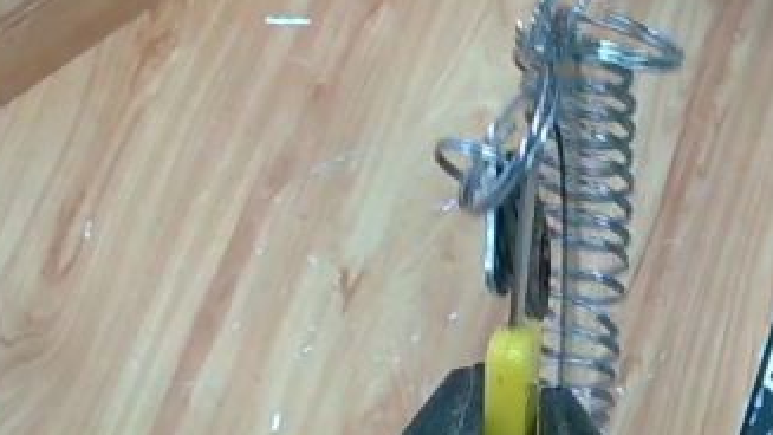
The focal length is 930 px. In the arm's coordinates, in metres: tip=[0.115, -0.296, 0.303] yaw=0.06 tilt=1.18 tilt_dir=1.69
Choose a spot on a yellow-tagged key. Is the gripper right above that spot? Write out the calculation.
Yellow-tagged key: at (509, 433)
Spot straight below the gripper: (506, 397)
Gap right in the image: about 0.004 m
Gap up in the image: about -0.008 m
Image right, in the arm's axes = (cos(yaw), sin(yaw)) = (cos(0.06), sin(0.06)) = (0.998, 0.060)
Image up, in the arm's axes = (-sin(yaw), cos(yaw)) = (-0.060, 0.998)
Move = gap right * image right + gap up * image up = 0.004 * (0.998, 0.060) + (-0.008) * (-0.060, 0.998) = (0.004, -0.008) m
New position = tip + move = (0.115, -0.296) + (0.004, -0.008) = (0.119, -0.304) m
Length of the move = sqrt(0.004^2 + (-0.008)^2) = 0.009 m
Lined up (within 0.02 m)? 0.009 < 0.02, so yes
